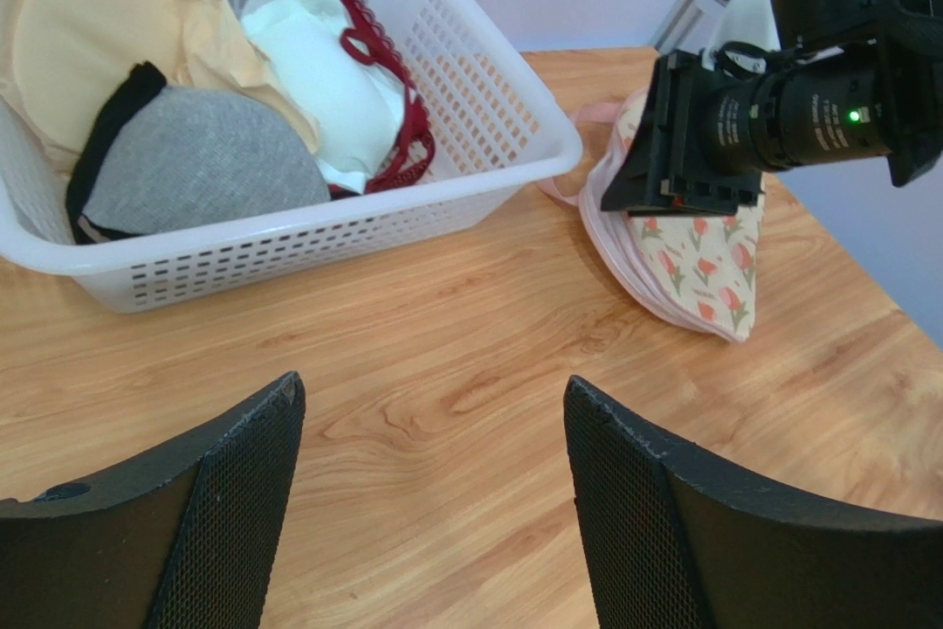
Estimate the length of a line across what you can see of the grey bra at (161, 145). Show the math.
Physical size ≈ 12.4 cm
Edge pixels: (77, 161), (287, 123)
Apparent size = sqrt((287 - 77)^2 + (161 - 123)^2) = 213 px
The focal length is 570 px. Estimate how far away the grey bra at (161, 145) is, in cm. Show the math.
Distance = focal length * physical size / apparent size = 570 * 12.4 / 213 = 33.2 cm
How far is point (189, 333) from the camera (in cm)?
34.1
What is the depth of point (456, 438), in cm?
36.0
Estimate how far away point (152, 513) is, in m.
0.07
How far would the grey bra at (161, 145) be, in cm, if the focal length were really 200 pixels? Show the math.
Distance = focal length * physical size / apparent size = 200 * 12.4 / 213 = 11.6 cm
